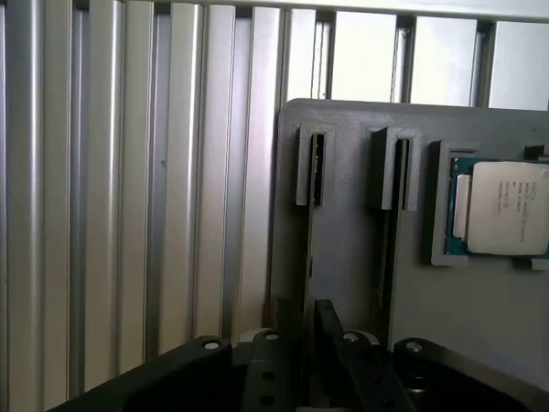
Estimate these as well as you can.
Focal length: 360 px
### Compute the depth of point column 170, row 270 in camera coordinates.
about 0.184 m

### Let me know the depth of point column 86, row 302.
about 0.184 m

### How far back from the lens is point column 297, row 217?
about 0.179 m

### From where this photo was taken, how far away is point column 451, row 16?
about 0.176 m

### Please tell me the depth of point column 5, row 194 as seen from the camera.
about 0.182 m

